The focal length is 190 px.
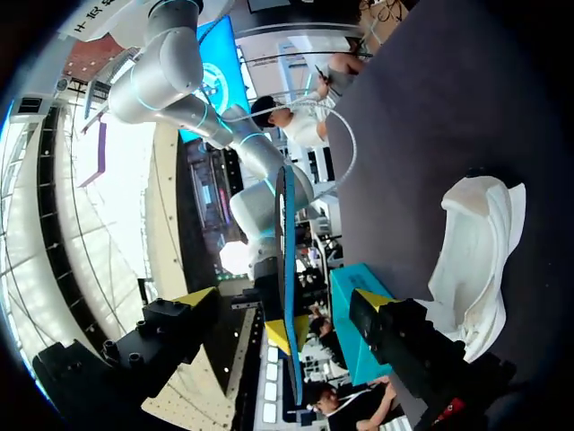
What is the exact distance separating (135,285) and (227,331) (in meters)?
3.491

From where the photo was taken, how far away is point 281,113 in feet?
3.854

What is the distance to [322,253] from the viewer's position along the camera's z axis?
2062mm

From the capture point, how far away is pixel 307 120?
1201 millimetres

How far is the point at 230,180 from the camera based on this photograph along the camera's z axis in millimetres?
6277

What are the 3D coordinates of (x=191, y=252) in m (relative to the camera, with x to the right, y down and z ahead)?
(-3.067, 1.074, 5.595)

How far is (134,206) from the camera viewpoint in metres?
3.865

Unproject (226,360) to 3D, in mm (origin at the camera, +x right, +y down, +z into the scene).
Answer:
(-2077, 4941, 5089)

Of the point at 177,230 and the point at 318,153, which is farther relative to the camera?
the point at 177,230

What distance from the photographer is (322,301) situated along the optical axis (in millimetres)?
2165

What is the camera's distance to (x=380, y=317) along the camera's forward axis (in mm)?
67

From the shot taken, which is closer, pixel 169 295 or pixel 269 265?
pixel 269 265

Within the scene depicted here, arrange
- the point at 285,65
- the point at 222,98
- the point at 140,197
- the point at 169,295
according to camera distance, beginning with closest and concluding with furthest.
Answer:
the point at 222,98 < the point at 285,65 < the point at 140,197 < the point at 169,295

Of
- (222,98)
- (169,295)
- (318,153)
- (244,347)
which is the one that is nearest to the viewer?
(222,98)

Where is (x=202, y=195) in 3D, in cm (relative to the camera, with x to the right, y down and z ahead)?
(-286.3, -84.1, 605.3)

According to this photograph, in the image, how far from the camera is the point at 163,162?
4785 mm

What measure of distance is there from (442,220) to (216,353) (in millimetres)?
7116

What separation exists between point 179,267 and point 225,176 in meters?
3.378

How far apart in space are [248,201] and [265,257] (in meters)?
0.118

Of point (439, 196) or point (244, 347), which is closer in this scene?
point (439, 196)

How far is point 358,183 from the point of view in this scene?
0.633m

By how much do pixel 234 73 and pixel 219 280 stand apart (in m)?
6.555

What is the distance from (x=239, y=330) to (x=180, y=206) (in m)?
4.846
